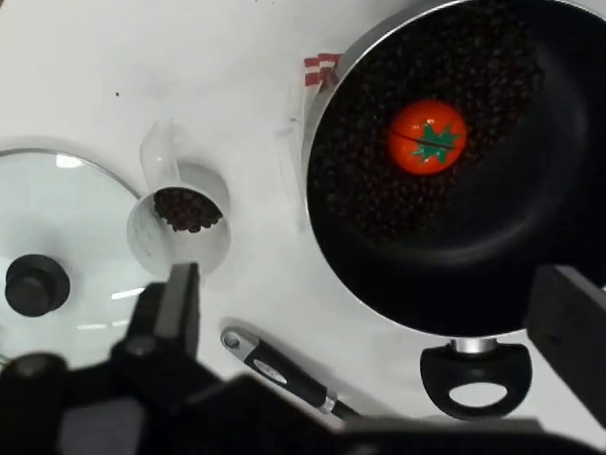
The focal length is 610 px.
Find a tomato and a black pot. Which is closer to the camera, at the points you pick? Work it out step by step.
Tomato: at (426, 136), depth: about 49.5 cm
Black pot: at (587, 249), depth: about 44.3 cm
Compare the depths: 44.3 < 49.5
Closer to the camera: black pot
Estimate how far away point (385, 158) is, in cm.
51.0
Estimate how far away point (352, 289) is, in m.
0.470
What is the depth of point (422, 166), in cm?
50.3
